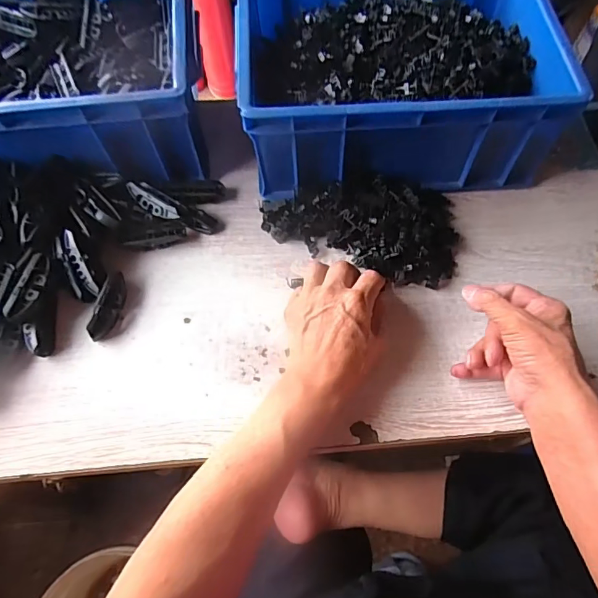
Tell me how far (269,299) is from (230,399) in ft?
0.369

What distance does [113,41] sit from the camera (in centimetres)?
56.5

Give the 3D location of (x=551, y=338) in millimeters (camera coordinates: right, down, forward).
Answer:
(201, 32, 331)

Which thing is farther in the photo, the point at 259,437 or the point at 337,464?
the point at 337,464

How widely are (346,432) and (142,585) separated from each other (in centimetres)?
19.3

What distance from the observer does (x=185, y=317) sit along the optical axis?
460mm

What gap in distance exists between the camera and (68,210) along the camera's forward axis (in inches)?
18.44

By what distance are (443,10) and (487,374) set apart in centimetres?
40.2

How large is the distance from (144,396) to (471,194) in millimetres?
431

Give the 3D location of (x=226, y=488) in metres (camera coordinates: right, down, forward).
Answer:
(-0.053, 0.143, 0.326)

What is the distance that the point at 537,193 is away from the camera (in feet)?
1.708

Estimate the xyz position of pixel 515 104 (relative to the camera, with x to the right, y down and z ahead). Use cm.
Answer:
(20.8, -18.5, 41.4)

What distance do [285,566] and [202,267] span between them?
0.364 meters

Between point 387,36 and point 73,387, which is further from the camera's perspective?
point 387,36

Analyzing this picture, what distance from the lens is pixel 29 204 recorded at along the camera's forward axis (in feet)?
1.485

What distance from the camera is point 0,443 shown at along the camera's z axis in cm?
41.3

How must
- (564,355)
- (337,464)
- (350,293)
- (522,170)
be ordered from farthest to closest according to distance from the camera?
(337,464) > (522,170) > (350,293) > (564,355)

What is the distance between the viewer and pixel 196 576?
292 mm

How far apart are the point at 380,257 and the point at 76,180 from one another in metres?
0.328

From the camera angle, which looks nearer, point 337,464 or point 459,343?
point 459,343

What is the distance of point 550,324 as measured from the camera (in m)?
0.352

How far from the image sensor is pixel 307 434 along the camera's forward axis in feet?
1.169

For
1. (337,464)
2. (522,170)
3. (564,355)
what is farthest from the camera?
(337,464)
